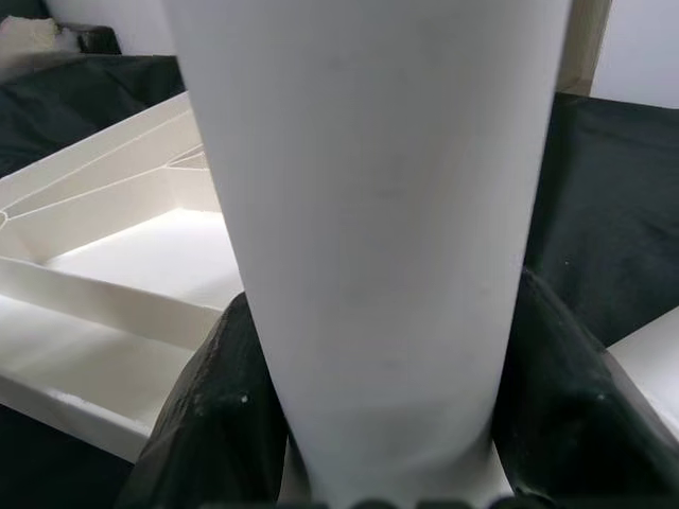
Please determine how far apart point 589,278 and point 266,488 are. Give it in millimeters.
249 mm
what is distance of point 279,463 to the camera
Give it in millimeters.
64 mm
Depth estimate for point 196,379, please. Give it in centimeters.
6.2 cm
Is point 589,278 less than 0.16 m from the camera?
no
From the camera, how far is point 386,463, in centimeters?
6.3 cm
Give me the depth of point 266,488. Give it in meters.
0.062 m
